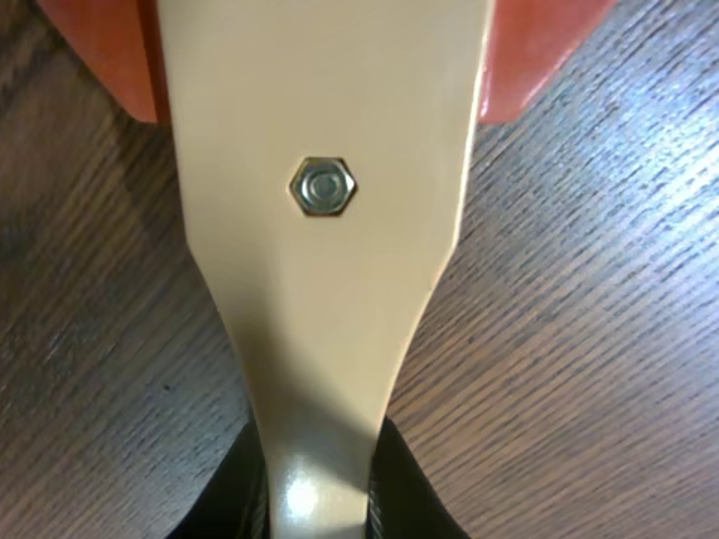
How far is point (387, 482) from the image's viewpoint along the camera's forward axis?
2.72 inches

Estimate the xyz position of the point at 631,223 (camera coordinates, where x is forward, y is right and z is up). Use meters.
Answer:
(0.082, 0.043, 0.007)

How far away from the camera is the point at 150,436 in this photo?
0.094 metres

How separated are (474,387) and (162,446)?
63mm

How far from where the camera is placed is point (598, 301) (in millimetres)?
88

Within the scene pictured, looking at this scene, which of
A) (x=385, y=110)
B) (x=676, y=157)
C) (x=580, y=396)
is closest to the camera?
(x=385, y=110)

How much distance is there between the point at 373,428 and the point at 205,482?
50 mm

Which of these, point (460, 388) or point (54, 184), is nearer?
point (54, 184)

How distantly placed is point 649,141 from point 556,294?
27 millimetres

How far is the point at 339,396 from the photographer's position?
70 mm

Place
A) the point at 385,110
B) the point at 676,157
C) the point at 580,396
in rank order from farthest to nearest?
the point at 580,396 > the point at 676,157 > the point at 385,110

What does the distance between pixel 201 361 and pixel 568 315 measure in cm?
6.6

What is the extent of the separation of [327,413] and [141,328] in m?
0.037

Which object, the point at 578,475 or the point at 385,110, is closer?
the point at 385,110

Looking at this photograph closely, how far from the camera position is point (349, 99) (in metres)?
0.055

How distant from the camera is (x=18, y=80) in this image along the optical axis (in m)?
0.063

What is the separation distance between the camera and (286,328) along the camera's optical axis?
66 mm

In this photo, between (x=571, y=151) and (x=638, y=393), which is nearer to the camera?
(x=571, y=151)

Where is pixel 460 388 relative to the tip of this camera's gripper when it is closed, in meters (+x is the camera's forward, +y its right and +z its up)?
(0.000, 0.029, 0.012)

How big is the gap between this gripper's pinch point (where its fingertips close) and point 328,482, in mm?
19

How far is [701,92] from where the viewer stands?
0.073 m

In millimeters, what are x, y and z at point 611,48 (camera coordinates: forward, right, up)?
(69, 34, 30)

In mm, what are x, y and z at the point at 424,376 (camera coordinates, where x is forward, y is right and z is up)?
(93, 12, -20)

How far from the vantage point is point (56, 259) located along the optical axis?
0.076 metres

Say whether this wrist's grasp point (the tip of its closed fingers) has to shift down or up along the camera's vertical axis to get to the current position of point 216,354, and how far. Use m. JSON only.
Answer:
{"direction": "up", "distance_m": 0.019}

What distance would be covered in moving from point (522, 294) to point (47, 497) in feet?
0.355

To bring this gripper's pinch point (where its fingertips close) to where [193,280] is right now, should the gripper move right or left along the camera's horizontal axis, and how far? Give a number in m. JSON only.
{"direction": "left", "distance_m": 0.018}
